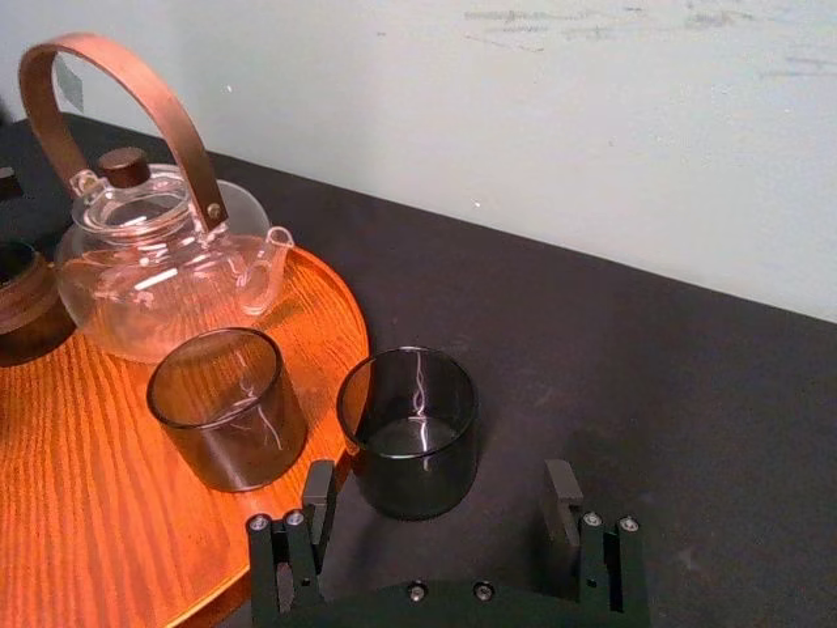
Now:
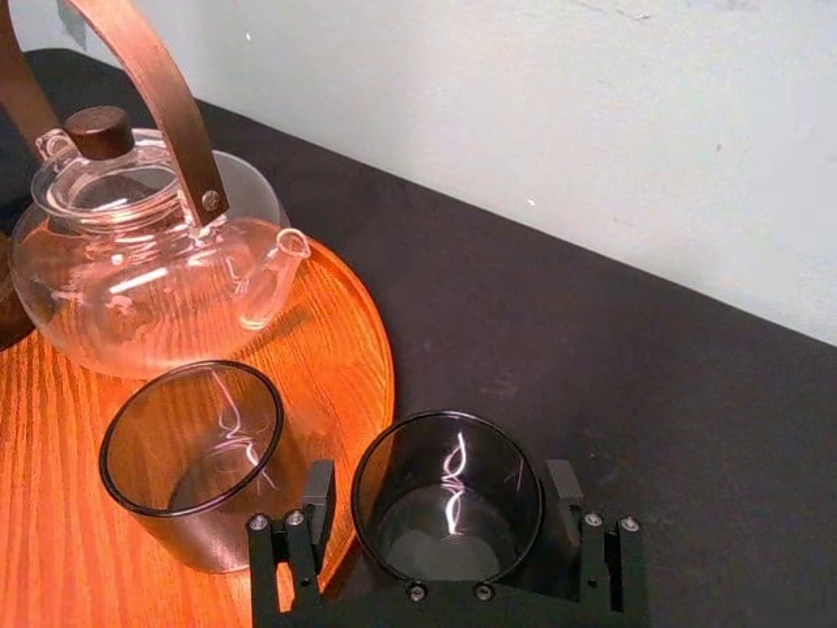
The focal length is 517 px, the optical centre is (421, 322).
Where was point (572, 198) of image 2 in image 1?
[508, 196]
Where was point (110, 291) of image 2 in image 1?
[136, 288]
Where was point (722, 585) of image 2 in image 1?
[627, 465]
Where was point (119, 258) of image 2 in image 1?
[142, 262]
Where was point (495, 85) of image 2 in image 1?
[435, 111]
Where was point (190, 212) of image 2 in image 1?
[199, 221]
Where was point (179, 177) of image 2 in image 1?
[190, 193]
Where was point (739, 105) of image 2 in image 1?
[618, 109]
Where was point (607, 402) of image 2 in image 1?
[541, 349]
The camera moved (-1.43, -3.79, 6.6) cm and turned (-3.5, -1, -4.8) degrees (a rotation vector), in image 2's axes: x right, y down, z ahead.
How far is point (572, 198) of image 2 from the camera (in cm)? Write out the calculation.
In image 1: (508, 196)
Lens distortion: small
With the camera's turn undone = (508, 196) rotated by (3.5, 1, 4.8) degrees = (531, 170)
Disparity in x = 531 - 572 = -41 px
Pixels from centre = 531 - 421 = 110 px
Depth = (focal length * move right - pixels from centre * move ahead) / disparity = (517 * (-1.43) - 110 * 6.6) / (-41) = (-739.31 - 726) / (-41) = -1465.31 / (-41) = 35.7 cm
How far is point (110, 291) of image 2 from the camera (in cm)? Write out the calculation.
In image 1: (136, 288)
Lens distortion: small
With the camera's turn undone = (136, 288) rotated by (3.5, 1, 4.8) degrees = (151, 233)
Disparity in y = 233 - 291 = -58 px
Pixels from centre = 233 - 322 = -89 px
Depth = (focal length * move down - pixels from centre * move ahead) / disparity = (517 * (-3.79) - (-89) * 6.6) / (-58) = (-1959.43 - (-587.4)) / (-58) = -1372.03 / (-58) = 23.7 cm
